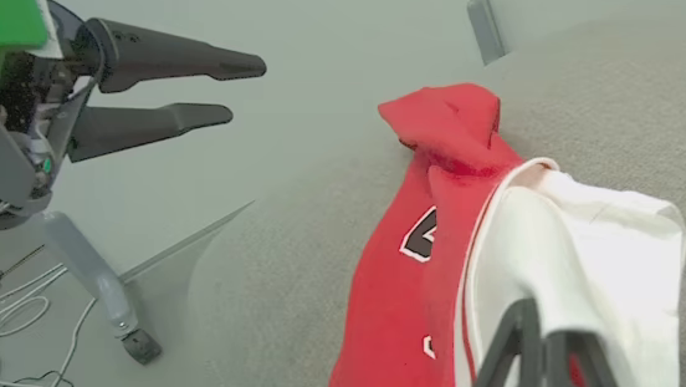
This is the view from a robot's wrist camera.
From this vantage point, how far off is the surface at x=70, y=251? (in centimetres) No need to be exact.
126 centimetres
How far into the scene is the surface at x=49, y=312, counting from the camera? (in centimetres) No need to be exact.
158 centimetres
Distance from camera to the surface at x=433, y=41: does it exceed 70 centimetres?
Yes
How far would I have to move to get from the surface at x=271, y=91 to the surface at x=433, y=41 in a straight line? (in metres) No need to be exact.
0.37 metres
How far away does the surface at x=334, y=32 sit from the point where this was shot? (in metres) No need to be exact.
1.33 metres
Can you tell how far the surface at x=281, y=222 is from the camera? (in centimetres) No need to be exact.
52 centimetres
